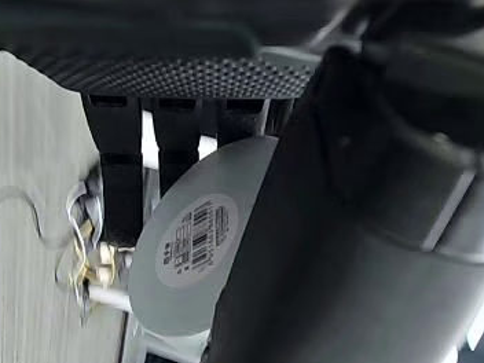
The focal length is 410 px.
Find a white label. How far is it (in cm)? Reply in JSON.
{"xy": [195, 252], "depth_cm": 11.5}
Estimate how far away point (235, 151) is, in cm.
12.5
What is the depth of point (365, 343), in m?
0.04
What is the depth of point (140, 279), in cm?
12.6
